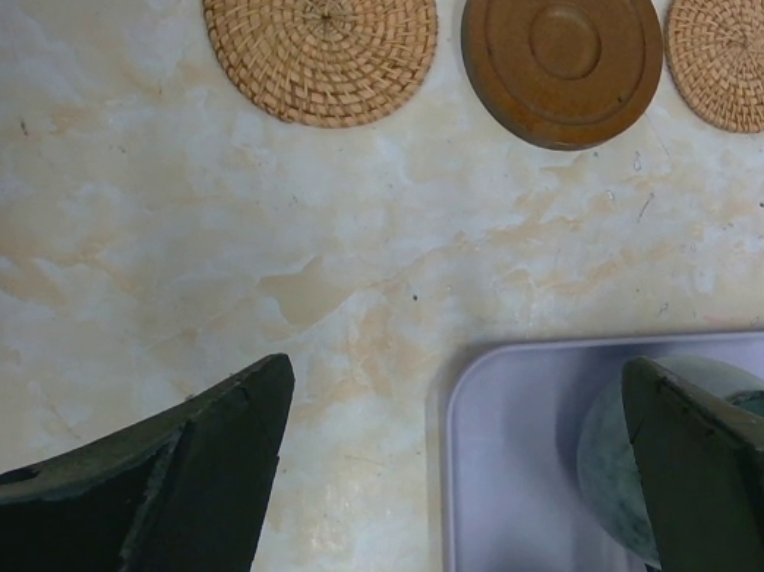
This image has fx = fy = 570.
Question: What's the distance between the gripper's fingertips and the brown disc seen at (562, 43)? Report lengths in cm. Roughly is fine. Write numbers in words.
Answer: Twenty-one centimetres.

